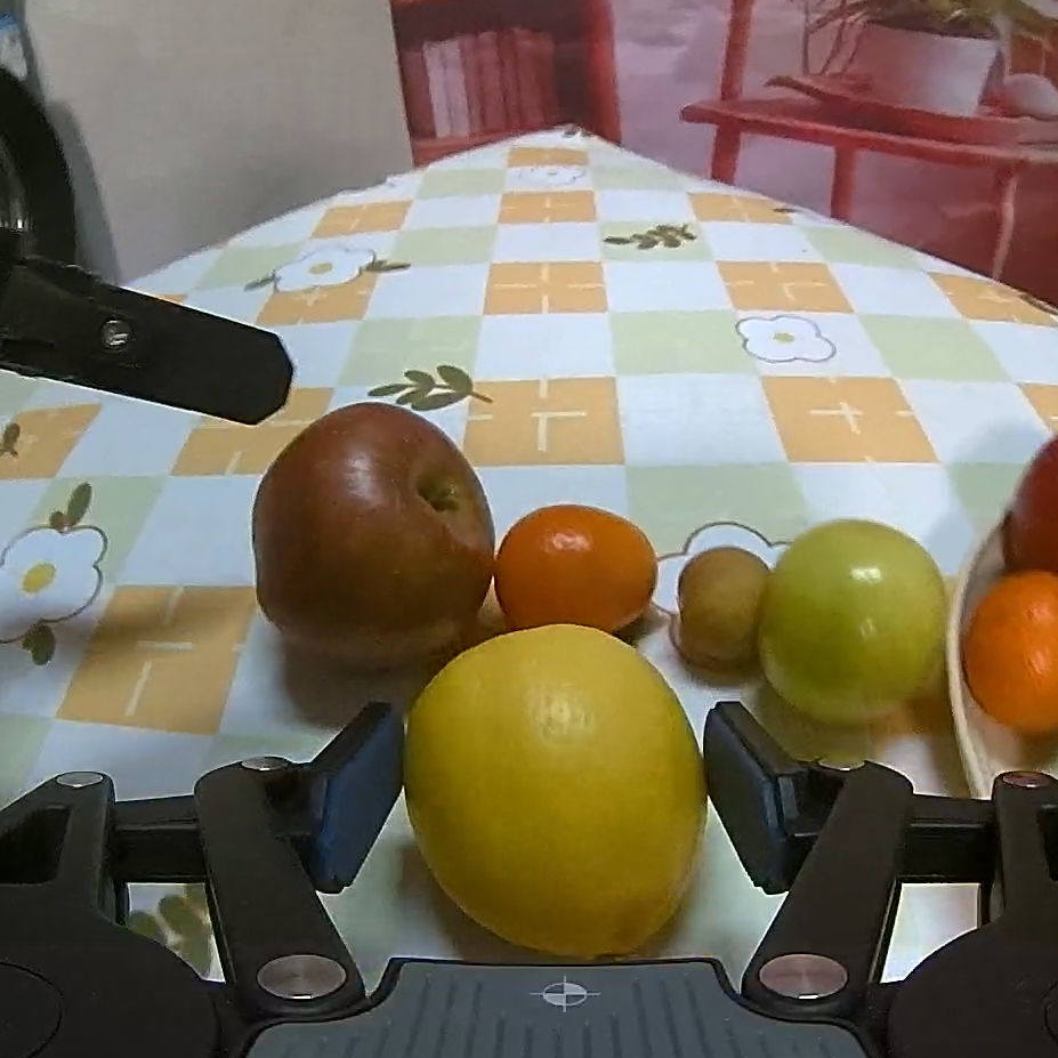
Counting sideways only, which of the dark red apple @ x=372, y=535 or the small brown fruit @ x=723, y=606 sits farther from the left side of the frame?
the small brown fruit

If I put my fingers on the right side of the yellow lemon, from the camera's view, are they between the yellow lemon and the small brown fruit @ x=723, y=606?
yes

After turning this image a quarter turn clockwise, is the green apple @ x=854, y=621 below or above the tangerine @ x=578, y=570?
below

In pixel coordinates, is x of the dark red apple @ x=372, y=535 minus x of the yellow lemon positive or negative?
negative

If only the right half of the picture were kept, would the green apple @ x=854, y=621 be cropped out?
no

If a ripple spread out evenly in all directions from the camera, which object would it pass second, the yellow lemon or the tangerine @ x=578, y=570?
the tangerine

